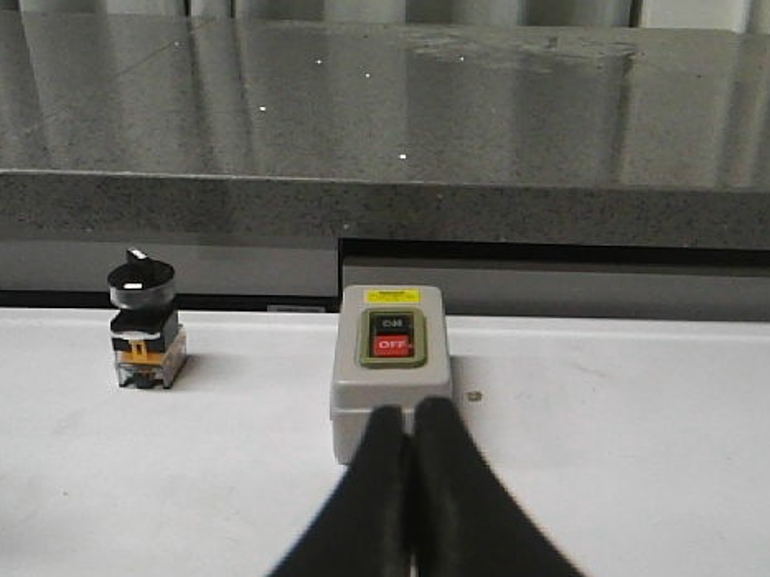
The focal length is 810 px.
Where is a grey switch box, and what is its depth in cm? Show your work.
Position in the image: (389, 356)
Endpoints: (333, 374), (450, 374)
Size in pixels = 450 - 333 = 117 px
Physical size ≈ 5.6 cm
Depth = focal length × physical size / size in pixels = 810 × 5.6 / 117 = 38.8 cm
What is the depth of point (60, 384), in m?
0.46
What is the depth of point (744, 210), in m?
0.49
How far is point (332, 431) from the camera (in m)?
0.39
